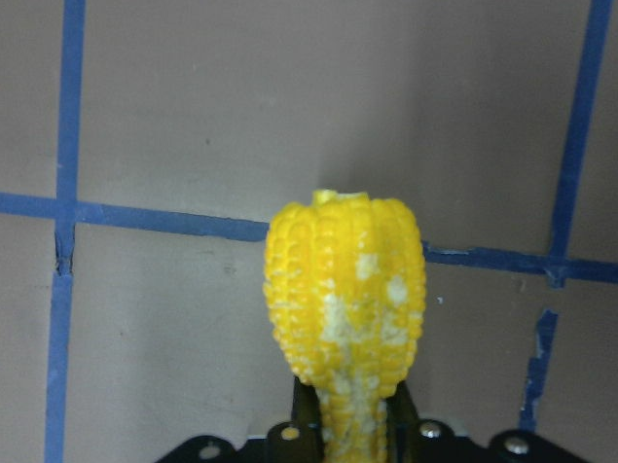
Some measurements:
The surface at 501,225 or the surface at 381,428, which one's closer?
surface at 381,428
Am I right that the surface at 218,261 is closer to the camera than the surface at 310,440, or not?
No.
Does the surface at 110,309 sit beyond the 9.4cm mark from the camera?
Yes.
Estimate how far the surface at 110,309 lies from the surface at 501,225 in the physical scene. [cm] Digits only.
19.5
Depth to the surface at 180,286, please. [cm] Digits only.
22.2
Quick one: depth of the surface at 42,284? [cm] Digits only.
22.3
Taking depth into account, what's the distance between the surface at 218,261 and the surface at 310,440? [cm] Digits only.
12.4
